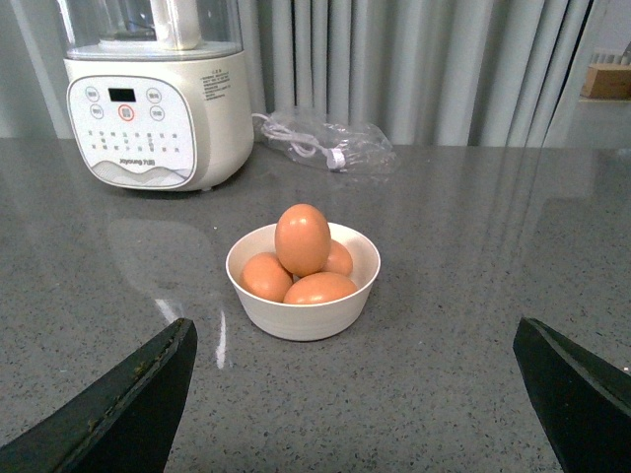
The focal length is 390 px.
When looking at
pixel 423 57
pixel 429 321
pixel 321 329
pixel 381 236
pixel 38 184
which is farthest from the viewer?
pixel 423 57

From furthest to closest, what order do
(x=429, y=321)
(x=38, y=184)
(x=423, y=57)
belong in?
(x=423, y=57)
(x=38, y=184)
(x=429, y=321)

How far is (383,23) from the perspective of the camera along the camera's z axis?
2.071 ft

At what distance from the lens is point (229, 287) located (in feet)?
1.138

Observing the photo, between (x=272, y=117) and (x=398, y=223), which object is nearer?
(x=398, y=223)

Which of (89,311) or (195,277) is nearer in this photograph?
(89,311)

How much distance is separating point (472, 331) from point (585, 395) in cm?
23.4

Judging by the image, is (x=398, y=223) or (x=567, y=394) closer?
(x=567, y=394)

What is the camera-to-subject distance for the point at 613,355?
10.94 inches

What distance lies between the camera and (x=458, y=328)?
0.987 ft

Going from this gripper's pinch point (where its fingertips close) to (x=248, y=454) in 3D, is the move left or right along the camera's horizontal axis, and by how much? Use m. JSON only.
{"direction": "left", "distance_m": 0.045}

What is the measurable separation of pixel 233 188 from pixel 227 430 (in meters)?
0.366

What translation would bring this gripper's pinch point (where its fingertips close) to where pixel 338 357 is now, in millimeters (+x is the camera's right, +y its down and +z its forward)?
(8, 59, 176)

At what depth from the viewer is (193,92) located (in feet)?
1.429

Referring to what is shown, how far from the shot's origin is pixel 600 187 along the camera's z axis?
54.1cm

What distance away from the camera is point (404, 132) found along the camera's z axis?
713 millimetres

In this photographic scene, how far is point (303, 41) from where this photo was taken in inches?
24.82

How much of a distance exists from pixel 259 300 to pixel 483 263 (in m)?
0.232

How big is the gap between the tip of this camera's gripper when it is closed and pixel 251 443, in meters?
0.159

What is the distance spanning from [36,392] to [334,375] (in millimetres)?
193

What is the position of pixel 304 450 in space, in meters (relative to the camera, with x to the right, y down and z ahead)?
(-0.007, 0.117, 0.218)

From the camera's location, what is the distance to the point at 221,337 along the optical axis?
0.964ft

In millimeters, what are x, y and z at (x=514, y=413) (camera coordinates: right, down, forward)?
(121, 105, 238)

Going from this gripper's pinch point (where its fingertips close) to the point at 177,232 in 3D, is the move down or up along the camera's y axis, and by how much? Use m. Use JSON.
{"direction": "up", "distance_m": 0.033}

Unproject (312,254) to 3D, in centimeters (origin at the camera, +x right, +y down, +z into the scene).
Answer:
(-0.3, 1.0, 28.5)

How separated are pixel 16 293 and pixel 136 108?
22.4 cm

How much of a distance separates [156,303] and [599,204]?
531mm
